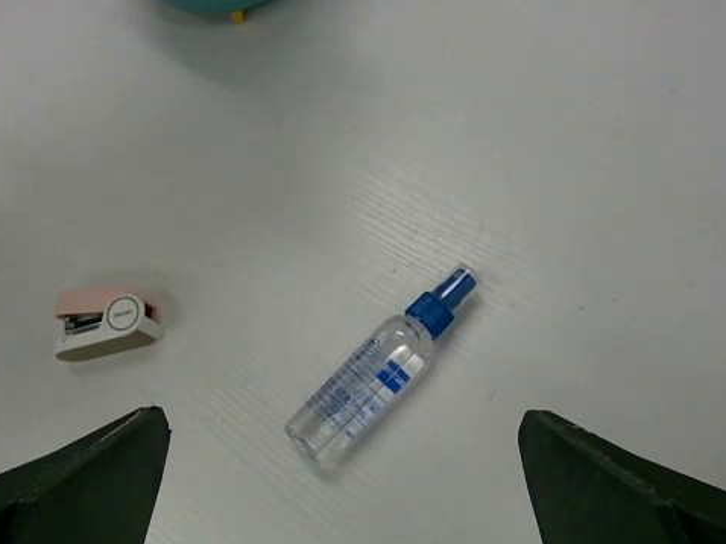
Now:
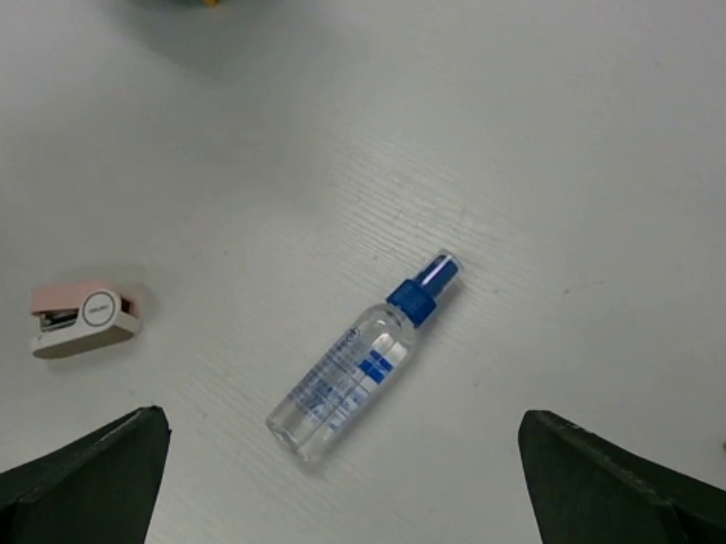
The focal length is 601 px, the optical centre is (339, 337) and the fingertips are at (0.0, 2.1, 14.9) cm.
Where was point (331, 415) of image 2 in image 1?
[348, 423]
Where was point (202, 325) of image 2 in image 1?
[223, 333]
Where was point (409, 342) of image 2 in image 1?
[426, 354]
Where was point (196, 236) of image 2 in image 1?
[219, 245]
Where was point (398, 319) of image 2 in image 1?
[417, 331]
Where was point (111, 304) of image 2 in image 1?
[135, 309]
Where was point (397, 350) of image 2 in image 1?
[414, 361]
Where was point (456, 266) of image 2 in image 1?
[474, 280]
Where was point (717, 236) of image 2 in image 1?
out of view
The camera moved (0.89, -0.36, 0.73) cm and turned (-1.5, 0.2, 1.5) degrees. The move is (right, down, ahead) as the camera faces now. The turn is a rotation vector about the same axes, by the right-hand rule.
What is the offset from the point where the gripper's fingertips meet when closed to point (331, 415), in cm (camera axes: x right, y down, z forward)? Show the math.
Match in image 1: (348, 423)
Lens distortion: small
With the camera's turn undone = (348, 423) rotated by (1.5, -0.2, -1.5) degrees = (348, 407)
Disparity in x = 348 - 331 = 17 px
Pixels from centre = 348 - 339 = 9 px
Depth = (focal length × move right - pixels from centre × move ahead) / disparity = (601 × 0.89 - 9 × 0.73) / 17 = (534.89 - 6.57) / 17 = 528.32 / 17 = 31.1 cm
Right of the camera = (x - centre x) × depth / focal length = (331 - 339) × 31.1 / 601 = -0.4 cm
Down from the camera = (y - centre y) × depth / focal length = (415 - 337) × 31.1 / 601 = 4.0 cm
Offset = (right, down, depth) - fingertips = (-0.4, 4.0, 31.1) - (0.0, 2.1, 14.9) = (-0.4, 1.9, 16.2) cm
Between the fingers? no
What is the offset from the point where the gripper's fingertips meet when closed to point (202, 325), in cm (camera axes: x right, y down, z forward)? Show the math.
Match in image 1: (223, 333)
Lens distortion: small
With the camera's turn undone = (223, 333) rotated by (1.5, -0.2, -1.5) degrees = (220, 320)
Disparity in x = 220 - 202 = 18 px
Pixels from centre = 220 - 339 = -119 px
Depth = (focal length × move right - pixels from centre × move ahead) / disparity = (601 × 0.89 - (-119) × 0.73) / 18 = (534.89 - (-86.87)) / 18 = 621.76 / 18 = 34.5 cm
Right of the camera = (x - centre x) × depth / focal length = (202 - 339) × 34.5 / 601 = -7.9 cm
Down from the camera = (y - centre y) × depth / focal length = (325 - 337) × 34.5 / 601 = -0.7 cm
Offset = (right, down, depth) - fingertips = (-7.9, -0.7, 34.5) - (0.0, 2.1, 14.9) = (-7.9, -2.8, 19.6) cm
Between the fingers? no
